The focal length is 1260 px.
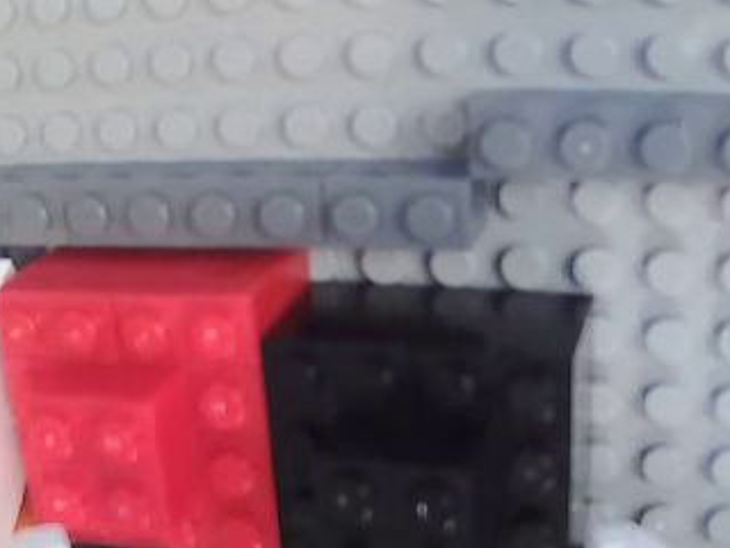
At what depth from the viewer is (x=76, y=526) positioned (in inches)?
5.40

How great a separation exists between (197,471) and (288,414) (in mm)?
14

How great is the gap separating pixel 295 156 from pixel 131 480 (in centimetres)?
4.2

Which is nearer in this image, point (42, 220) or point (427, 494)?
point (427, 494)

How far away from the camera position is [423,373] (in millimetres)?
127

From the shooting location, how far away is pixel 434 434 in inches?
4.96

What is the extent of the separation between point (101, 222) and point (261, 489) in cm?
3.6

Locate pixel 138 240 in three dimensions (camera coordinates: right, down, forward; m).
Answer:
(-0.027, -0.004, 0.144)

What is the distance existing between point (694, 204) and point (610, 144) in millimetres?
16

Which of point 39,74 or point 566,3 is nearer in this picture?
point 566,3

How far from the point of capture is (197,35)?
14.4 cm

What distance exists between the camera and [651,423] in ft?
0.471

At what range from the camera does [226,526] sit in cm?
13.8

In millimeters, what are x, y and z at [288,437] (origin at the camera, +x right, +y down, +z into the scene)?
(-8, 17, 130)

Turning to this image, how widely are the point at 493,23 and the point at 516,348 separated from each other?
3.6 cm

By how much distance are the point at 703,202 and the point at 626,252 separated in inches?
0.42

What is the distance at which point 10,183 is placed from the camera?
0.147 m

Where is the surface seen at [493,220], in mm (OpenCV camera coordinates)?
(15, -6, 142)

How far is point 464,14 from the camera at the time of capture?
0.441ft

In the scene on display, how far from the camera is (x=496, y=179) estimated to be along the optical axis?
0.131m
